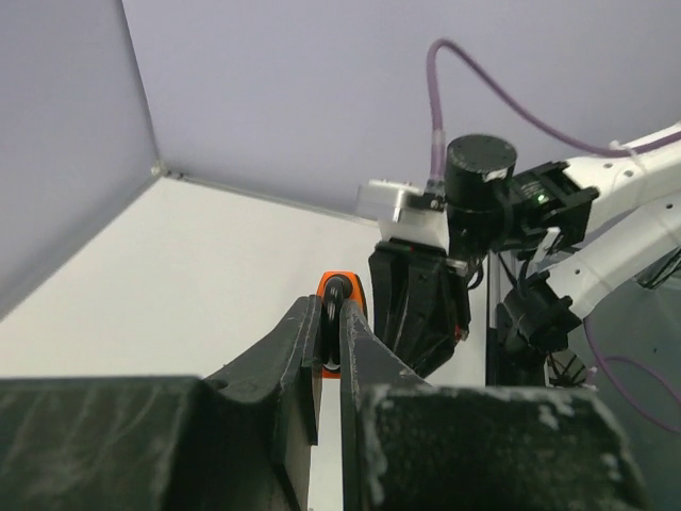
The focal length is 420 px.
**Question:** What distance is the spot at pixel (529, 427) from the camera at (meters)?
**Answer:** 0.032 meters

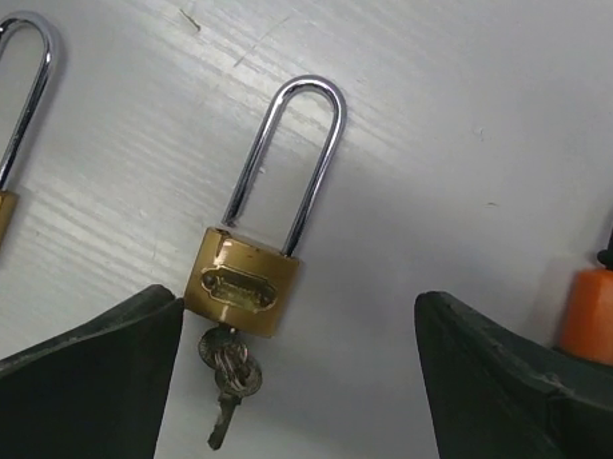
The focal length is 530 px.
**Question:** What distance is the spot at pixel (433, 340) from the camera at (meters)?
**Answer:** 0.129 meters

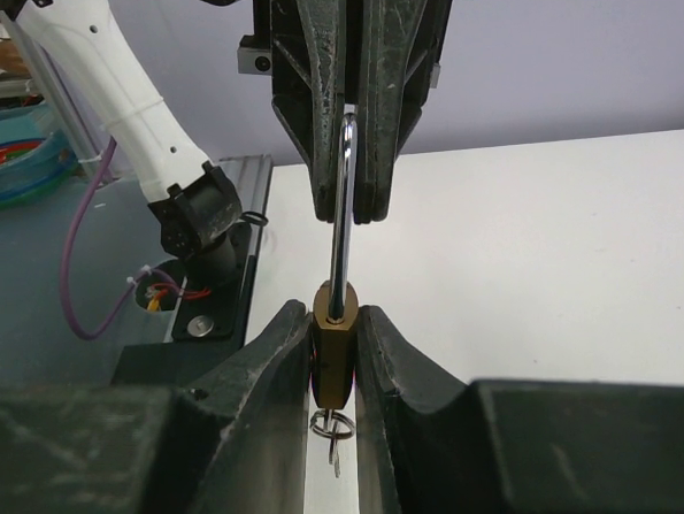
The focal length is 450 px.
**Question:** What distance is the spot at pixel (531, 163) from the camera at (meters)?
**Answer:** 0.697 meters

